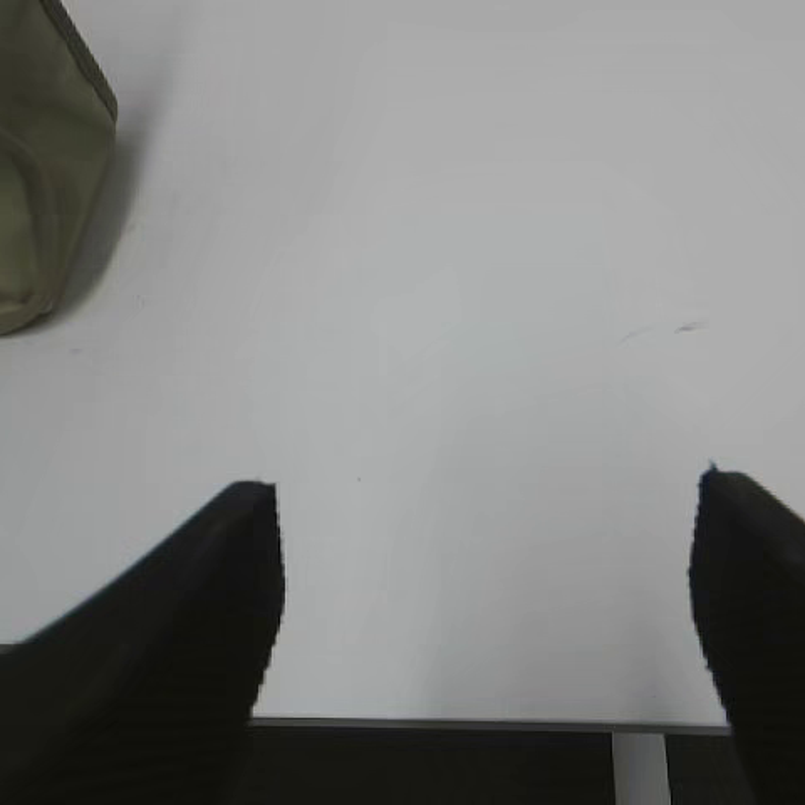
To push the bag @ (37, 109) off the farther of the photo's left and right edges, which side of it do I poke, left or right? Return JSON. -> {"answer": "left"}
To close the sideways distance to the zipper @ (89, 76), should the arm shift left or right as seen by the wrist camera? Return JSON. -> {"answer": "left"}
